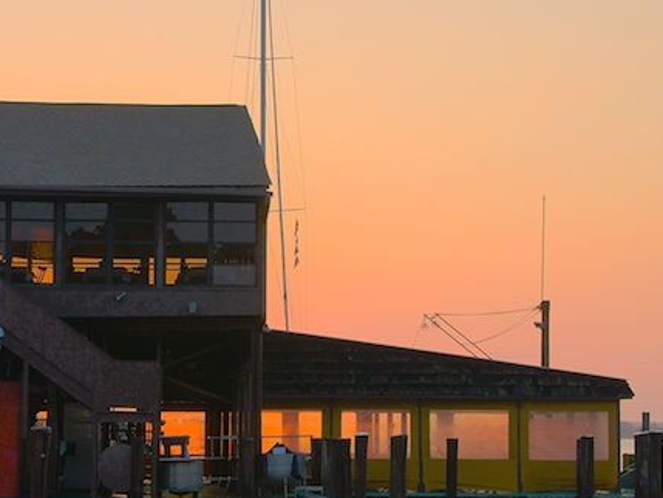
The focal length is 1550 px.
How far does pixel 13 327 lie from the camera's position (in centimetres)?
3510

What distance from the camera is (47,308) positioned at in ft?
124

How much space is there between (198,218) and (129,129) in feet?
20.1

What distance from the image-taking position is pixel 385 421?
44.1 meters

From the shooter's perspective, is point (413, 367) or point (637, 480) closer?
point (637, 480)

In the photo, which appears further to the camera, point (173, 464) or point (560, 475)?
point (560, 475)

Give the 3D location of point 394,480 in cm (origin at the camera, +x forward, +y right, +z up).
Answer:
(3132, 128, -468)

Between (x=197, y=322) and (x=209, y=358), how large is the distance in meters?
7.08

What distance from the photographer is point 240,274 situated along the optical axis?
37990mm

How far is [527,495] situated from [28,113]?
17854 mm

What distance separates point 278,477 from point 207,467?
1086 cm

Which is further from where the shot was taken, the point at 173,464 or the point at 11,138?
the point at 11,138

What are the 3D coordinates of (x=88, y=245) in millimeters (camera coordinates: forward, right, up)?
(38462, -5981, 93)

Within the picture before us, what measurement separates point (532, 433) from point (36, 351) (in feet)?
50.6

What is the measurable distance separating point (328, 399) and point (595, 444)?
308 inches

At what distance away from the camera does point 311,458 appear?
40.6m

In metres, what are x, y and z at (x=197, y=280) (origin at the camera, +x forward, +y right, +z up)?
(38.01, -3.28, -0.78)

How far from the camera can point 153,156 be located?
40454 mm

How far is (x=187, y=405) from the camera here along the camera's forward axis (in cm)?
5592

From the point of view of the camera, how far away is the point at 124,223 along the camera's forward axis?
126 ft

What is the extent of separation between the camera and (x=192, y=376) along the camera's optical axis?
48.0 metres
